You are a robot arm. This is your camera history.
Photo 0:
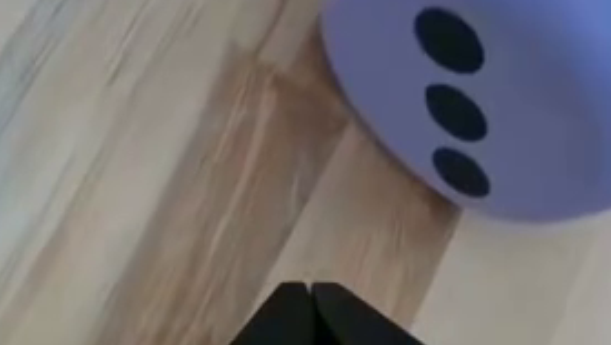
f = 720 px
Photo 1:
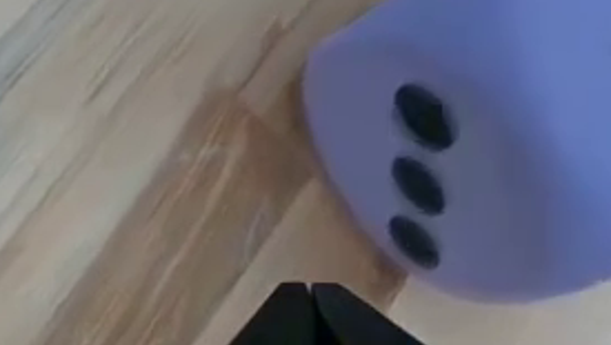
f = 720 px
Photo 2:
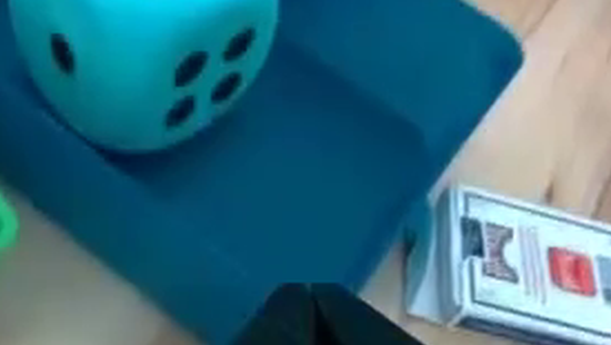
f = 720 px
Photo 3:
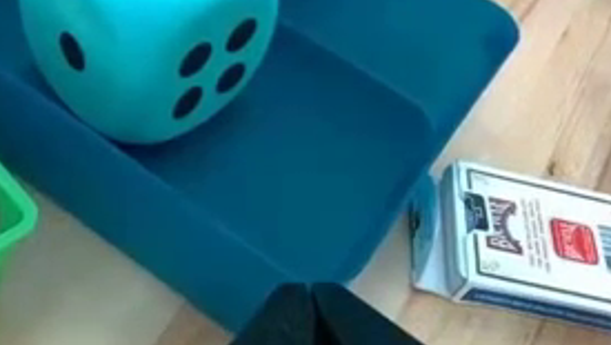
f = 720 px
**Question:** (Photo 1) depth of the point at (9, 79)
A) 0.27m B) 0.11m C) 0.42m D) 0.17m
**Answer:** D)

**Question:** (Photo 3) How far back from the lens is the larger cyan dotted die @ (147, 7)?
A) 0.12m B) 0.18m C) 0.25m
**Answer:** C)

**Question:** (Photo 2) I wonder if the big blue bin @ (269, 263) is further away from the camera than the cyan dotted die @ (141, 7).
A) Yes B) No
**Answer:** A)

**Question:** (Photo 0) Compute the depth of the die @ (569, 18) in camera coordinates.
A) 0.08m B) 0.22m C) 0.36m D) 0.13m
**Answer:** D)

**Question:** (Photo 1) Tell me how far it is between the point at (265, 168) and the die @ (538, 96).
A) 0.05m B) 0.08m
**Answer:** B)

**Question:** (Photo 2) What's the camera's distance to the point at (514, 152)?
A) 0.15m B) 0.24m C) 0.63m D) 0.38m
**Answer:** D)

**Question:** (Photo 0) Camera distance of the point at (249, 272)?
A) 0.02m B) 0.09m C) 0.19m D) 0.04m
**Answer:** C)

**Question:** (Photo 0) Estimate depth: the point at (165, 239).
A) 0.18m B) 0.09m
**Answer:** A)

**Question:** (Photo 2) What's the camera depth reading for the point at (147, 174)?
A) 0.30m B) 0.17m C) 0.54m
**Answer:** A)

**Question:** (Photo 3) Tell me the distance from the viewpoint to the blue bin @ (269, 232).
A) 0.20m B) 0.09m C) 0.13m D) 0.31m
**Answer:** D)

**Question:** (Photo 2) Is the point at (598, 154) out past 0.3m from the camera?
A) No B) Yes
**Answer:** B)

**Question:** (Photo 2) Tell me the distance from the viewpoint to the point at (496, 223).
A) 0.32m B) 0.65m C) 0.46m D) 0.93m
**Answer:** A)

